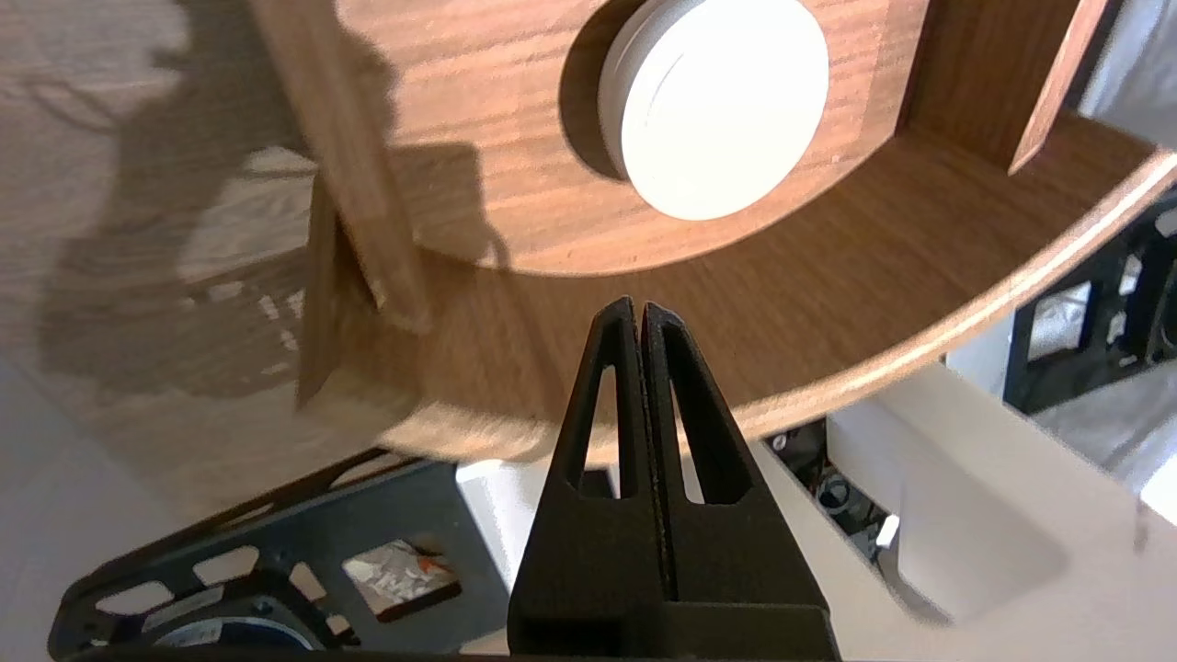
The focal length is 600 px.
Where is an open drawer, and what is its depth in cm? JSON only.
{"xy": [919, 343], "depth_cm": 24.8}
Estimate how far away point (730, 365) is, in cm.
25.9
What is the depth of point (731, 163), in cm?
22.2
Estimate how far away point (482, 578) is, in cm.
37.4
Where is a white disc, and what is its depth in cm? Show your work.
Location: (722, 102)
Edge pixels: (598, 110), (823, 110)
Apparent size = 823 - 598 = 225 px
Physical size ≈ 8.3 cm
Distance = focal length · physical size / apparent size = 600 · 8.3 / 225 = 22.1 cm
